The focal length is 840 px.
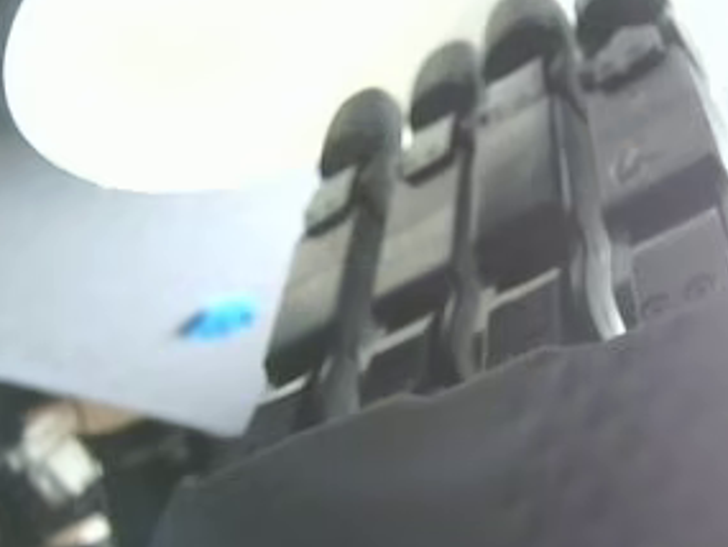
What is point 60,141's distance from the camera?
29.4 centimetres

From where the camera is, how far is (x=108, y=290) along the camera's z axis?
1.618 ft

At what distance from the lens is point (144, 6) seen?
29.1 centimetres

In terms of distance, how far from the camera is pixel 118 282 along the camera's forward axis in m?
0.490

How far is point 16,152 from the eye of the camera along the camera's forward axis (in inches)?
13.29

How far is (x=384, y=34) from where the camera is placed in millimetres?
361

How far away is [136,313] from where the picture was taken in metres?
0.542

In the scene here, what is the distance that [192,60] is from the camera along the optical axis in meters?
0.327
